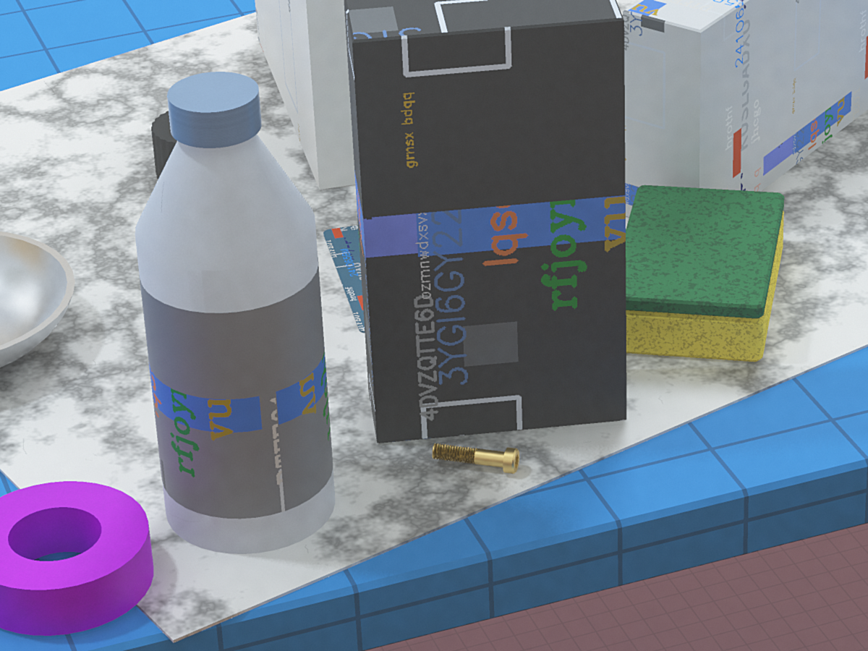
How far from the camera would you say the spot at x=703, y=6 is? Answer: About 1.111 metres.
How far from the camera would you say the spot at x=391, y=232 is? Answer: About 0.975 metres.
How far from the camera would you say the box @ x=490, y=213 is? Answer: About 0.975 metres.
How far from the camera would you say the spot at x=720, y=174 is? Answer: About 1.139 metres.
